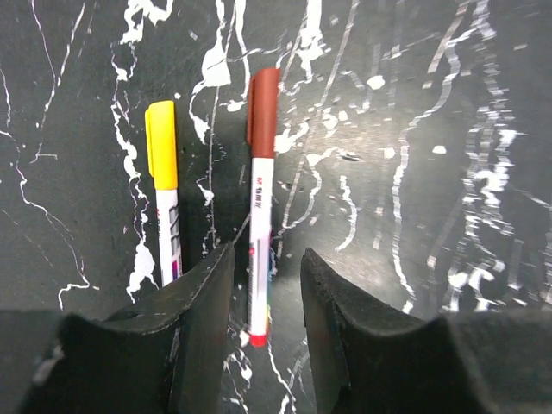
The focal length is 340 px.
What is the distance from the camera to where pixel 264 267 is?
0.569 ft

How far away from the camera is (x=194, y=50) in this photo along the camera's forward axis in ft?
0.535

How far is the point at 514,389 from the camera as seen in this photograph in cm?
3.0

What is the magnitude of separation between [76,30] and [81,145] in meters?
0.054

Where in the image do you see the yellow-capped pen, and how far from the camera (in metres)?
(162, 190), 0.165 metres

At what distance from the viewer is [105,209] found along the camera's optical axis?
17.4cm

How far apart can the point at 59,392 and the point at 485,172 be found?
0.663ft

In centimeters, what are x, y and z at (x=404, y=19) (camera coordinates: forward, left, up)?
(16.4, -6.6, 9.3)

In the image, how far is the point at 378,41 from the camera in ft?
0.543

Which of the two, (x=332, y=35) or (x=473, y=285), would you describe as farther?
(x=473, y=285)

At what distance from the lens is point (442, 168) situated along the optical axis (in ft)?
0.582

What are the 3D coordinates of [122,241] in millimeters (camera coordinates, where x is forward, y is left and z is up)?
(178, 77, -17)

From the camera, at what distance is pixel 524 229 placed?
7.28 inches

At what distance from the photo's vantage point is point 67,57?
0.529ft

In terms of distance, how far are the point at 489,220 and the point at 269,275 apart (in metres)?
0.124

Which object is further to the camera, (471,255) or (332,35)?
(471,255)

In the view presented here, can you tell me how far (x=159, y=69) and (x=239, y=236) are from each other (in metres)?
0.092
